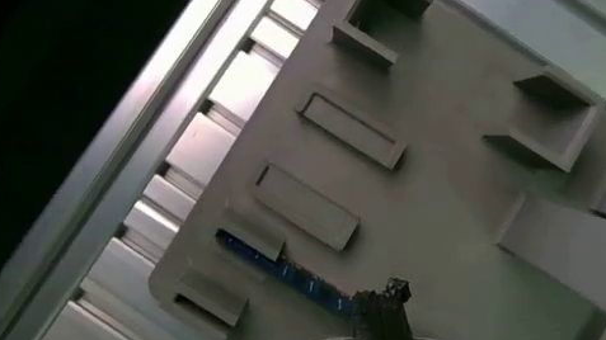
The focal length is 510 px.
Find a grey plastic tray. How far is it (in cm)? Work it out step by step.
Location: (381, 163)
Endpoints: (251, 119), (596, 336)
Span in pixels = sqrt((596 - 251)**2 + (336 - 119)**2) = 408 px
Real span ~ 21.6 cm
Depth = focal length * real span / span in pixels = 510 * 21.6 / 408 = 27.0 cm
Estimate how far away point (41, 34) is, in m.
1.05
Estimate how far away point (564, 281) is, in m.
0.18
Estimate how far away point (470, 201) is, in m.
0.26
